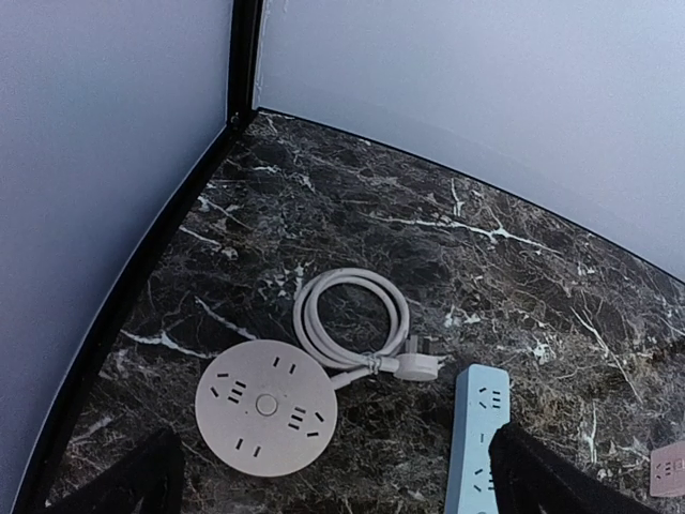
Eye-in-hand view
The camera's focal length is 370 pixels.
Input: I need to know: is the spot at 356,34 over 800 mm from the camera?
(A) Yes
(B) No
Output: (B)
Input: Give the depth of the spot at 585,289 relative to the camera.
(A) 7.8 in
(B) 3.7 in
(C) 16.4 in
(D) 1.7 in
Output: (C)
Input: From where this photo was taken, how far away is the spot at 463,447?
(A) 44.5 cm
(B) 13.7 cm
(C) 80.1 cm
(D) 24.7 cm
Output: (D)
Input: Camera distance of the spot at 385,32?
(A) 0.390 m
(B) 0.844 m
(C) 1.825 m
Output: (A)
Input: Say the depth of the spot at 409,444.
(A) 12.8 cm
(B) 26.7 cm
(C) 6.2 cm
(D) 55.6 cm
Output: (B)
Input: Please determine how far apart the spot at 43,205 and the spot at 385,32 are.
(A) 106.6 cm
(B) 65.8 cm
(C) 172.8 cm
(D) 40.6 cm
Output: (D)
